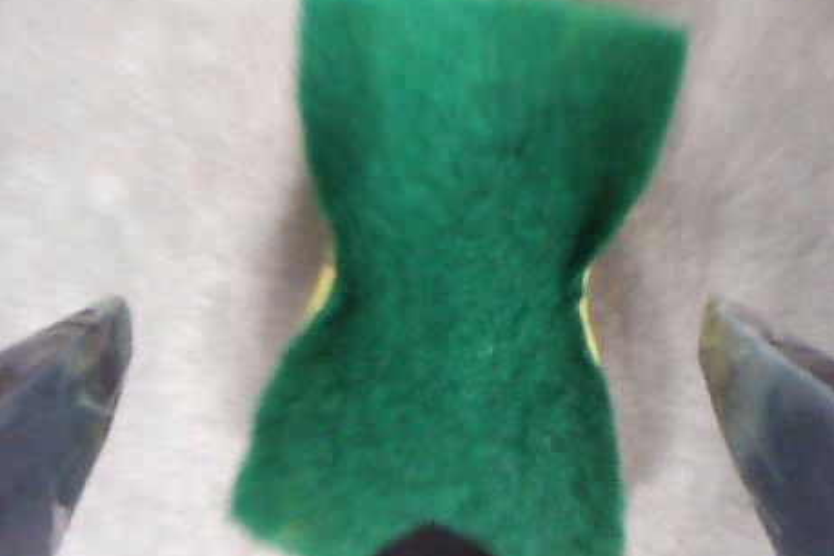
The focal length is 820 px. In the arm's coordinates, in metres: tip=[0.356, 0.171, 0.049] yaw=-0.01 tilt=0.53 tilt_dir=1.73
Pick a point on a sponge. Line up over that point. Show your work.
Sponge: pixel (458, 364)
Spot straight below the gripper: (420, 317)
Gap right in the image ≈ 0.006 m
Gap up in the image ≈ -0.008 m
Image right, in the arm's axes = (cos(yaw), sin(yaw)) = (cos(-0.01), sin(-0.01)) = (1.000, -0.010)
Image up, in the arm's axes = (-sin(yaw), cos(yaw)) = (0.010, 1.000)
Move = gap right × image right + gap up × image up = 0.006 × (1.000, -0.010) + (-0.008) × (0.010, 1.000) = (0.006, -0.008) m
Target = tip + move = (0.356, 0.171) + (0.006, -0.008) = (0.362, 0.163) m
Distance to move = √(0.006² + (-0.008)²) = 0.010 m
Lined up before the move (within 0.02 m)? 0.010 < 0.02, so yes
